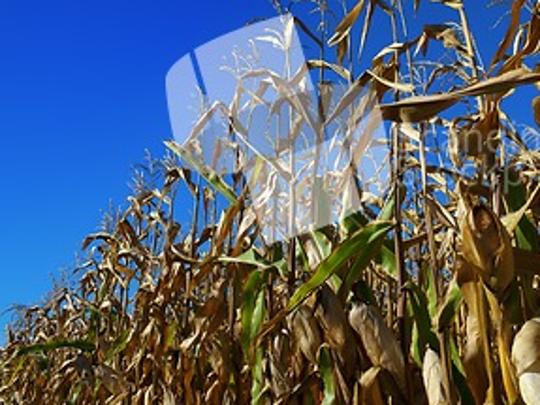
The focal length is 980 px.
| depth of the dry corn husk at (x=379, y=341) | 7ft |
